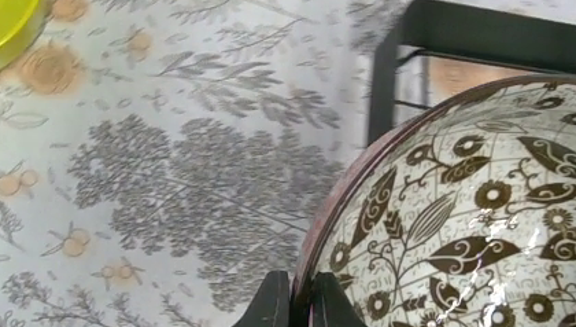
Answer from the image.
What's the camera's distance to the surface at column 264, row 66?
about 0.351 m
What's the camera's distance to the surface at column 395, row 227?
about 0.174 m
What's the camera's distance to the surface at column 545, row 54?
about 0.312 m
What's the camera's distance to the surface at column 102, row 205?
about 0.320 m
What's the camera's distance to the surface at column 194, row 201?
about 0.327 m
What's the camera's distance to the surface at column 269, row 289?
about 0.125 m
